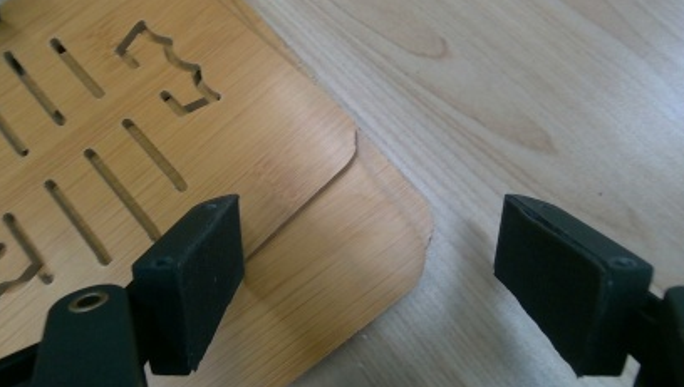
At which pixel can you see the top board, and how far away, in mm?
(151, 119), 105 mm

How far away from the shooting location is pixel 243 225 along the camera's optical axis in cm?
10.3

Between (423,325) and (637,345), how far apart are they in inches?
2.12

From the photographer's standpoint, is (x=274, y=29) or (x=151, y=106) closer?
(x=151, y=106)

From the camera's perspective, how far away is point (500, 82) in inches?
5.11

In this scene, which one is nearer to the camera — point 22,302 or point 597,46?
point 22,302

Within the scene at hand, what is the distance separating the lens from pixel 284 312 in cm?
10.2

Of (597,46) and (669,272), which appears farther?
(597,46)

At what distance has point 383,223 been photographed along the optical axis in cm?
10.8

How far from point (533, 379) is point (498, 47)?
0.111 m

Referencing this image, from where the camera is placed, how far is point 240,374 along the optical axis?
3.84 inches

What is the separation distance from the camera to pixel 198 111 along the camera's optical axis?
105 mm

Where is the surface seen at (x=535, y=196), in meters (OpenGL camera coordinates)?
(0.062, -0.001, -0.117)

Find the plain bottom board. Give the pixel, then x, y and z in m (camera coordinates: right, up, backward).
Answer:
(354,252), at (0.004, -0.017, -0.106)

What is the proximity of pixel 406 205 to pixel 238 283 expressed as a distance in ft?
0.175

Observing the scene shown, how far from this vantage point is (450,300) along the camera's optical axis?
0.108 meters

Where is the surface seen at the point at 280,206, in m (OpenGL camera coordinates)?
(-0.018, -0.004, -0.110)

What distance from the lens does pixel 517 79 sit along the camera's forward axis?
13.0cm

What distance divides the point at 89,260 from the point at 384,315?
82 mm
